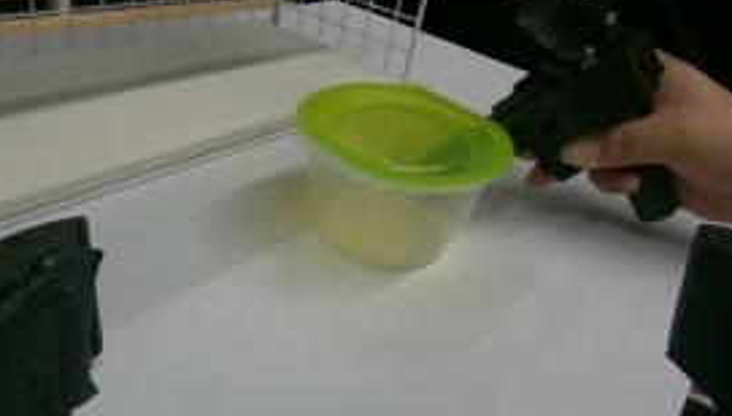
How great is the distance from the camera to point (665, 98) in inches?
12.92

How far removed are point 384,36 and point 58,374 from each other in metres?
0.572

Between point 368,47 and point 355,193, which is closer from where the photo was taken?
point 355,193

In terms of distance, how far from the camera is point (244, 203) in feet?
1.025

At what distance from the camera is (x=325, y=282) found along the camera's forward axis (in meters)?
0.272

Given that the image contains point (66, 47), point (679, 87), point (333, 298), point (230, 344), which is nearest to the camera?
point (230, 344)

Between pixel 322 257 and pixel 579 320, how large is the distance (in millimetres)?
128

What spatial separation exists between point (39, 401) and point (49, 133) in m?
0.274

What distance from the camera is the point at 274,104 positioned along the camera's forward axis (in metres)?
0.398

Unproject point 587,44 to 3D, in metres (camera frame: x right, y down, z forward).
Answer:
(0.115, -0.086, 0.316)

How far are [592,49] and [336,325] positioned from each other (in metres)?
0.196

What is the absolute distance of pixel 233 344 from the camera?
0.227 meters

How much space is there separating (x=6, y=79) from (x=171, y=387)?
252 mm

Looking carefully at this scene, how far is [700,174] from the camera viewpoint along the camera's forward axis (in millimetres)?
322

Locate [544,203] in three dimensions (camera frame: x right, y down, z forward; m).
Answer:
(0.114, -0.002, 0.384)

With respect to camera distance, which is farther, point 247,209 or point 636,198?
point 636,198

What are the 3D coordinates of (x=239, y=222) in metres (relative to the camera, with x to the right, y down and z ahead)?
(-0.065, 0.008, 0.297)

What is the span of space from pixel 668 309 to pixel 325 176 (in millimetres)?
193

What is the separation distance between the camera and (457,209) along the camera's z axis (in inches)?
10.84

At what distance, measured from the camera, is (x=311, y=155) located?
27.2 centimetres

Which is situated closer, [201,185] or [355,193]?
[355,193]

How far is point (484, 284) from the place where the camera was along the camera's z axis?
11.67 inches

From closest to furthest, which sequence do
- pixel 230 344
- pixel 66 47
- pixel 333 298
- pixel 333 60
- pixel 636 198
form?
1. pixel 230 344
2. pixel 333 298
3. pixel 636 198
4. pixel 66 47
5. pixel 333 60
